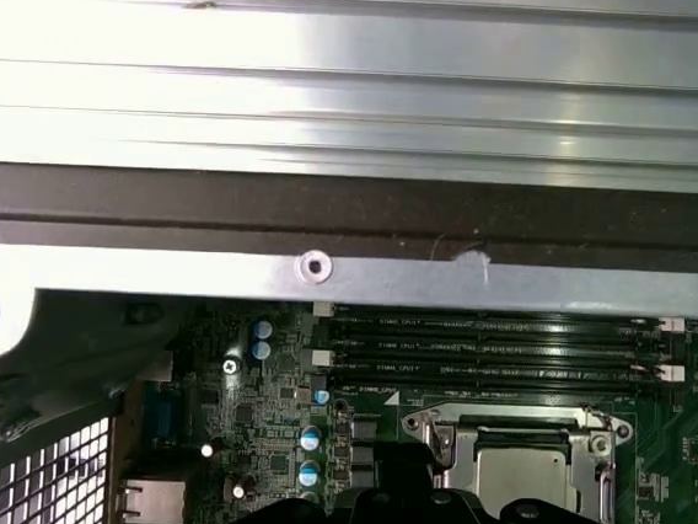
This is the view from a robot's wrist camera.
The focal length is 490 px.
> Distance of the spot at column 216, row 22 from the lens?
9.8 inches
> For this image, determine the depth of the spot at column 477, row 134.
9.5 inches
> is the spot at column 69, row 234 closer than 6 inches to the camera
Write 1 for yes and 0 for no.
1
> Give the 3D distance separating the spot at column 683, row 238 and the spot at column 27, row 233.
3.8 inches
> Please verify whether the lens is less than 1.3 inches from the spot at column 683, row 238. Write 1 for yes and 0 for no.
0
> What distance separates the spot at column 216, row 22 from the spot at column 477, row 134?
5.7 inches
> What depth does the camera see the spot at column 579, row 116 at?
9.5 inches
